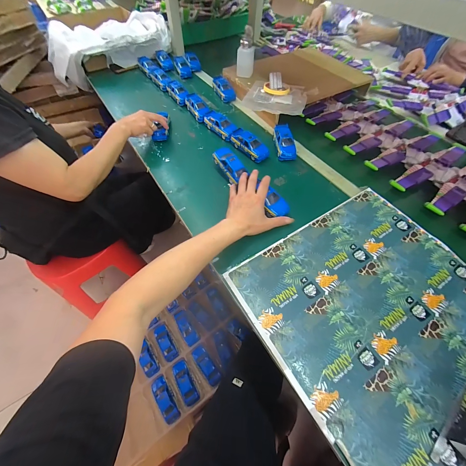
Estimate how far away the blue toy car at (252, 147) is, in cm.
64.4
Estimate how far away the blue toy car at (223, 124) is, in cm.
69.5
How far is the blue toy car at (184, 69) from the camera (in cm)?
92.2
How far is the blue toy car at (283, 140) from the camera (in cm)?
65.3
